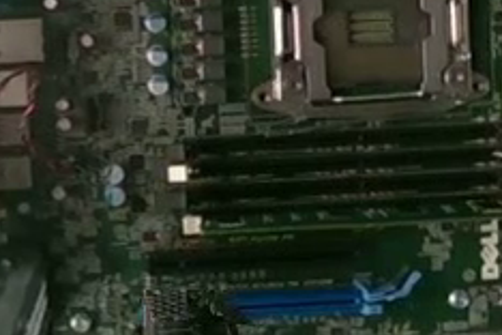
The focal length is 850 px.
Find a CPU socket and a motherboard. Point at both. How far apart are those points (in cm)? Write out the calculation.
CPU socket: at (372, 11), depth ≈ 36.0 cm
Motherboard: at (333, 82), depth ≈ 35.9 cm
Gap across the image ≈ 3.4 cm
Depth gap = 36.0 - 35.9 = 0.1 cm
Total distance = √(gap across the image² + depth gap²) = √(3.4² + 0.1²) = 3.4 cm
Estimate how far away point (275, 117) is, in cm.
36.0
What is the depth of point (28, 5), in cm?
35.1
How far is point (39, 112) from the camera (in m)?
0.353
